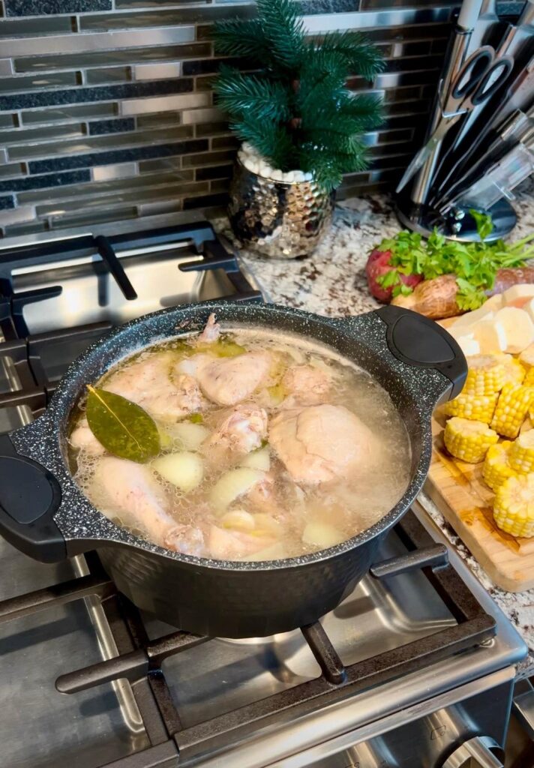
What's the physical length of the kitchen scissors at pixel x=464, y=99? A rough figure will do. 7 in
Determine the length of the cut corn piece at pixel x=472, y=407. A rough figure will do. 2 in
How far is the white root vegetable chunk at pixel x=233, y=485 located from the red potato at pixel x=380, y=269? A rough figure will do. 15 in
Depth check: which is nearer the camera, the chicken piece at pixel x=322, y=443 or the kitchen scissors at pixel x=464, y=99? the chicken piece
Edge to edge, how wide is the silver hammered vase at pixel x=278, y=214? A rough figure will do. 4 in
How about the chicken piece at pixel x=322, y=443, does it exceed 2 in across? yes
